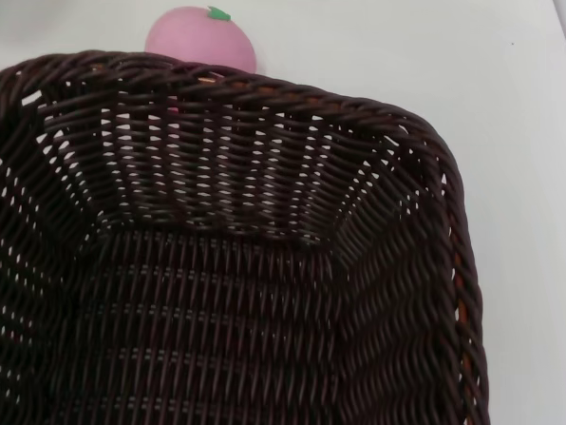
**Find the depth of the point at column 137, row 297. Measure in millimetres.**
306

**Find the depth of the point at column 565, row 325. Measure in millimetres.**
336

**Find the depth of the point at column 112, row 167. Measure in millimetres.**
285

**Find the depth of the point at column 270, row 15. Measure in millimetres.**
426

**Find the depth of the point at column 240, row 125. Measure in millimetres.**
261

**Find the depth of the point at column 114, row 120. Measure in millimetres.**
260

